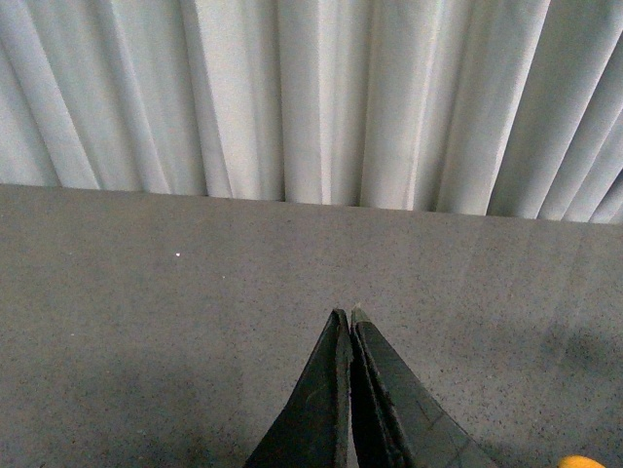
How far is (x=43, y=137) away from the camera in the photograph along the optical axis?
0.640 meters

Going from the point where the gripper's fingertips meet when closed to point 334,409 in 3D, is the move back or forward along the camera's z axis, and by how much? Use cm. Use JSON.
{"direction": "back", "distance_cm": 3.6}

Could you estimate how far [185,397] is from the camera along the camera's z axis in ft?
1.157

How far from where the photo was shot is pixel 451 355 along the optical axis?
1.306 feet

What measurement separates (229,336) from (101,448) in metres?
0.147

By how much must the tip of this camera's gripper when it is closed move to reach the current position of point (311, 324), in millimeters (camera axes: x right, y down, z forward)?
(-9, 72, 331)

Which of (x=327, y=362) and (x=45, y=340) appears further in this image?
(x=45, y=340)

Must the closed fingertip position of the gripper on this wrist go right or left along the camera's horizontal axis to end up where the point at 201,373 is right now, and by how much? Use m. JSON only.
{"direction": "left", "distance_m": 0.115}

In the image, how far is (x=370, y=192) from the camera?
65.6 centimetres

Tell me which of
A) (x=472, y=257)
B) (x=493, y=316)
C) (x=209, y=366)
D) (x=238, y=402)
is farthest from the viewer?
(x=472, y=257)

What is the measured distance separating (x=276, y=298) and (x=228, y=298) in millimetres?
58

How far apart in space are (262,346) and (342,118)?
36.8 cm

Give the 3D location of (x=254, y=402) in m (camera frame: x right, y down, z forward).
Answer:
(-0.051, 0.146, 0.349)

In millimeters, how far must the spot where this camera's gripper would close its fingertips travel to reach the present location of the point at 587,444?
345

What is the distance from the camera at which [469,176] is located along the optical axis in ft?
2.003

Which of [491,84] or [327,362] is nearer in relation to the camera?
[327,362]

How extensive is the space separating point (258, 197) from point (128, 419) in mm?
428

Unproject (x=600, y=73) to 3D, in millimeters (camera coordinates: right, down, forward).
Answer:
(363, -209, 484)

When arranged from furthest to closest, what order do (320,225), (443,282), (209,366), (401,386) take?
(320,225)
(443,282)
(209,366)
(401,386)

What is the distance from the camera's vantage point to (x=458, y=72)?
1.796 feet

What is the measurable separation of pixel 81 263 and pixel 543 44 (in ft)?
2.222

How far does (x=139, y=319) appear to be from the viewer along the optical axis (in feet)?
1.427

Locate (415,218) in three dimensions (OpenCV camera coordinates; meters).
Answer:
(0.171, -0.034, 0.639)

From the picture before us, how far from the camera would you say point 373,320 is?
43.9cm

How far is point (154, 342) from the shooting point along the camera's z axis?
0.406 metres

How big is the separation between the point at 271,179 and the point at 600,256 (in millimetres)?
513

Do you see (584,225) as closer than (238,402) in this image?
No
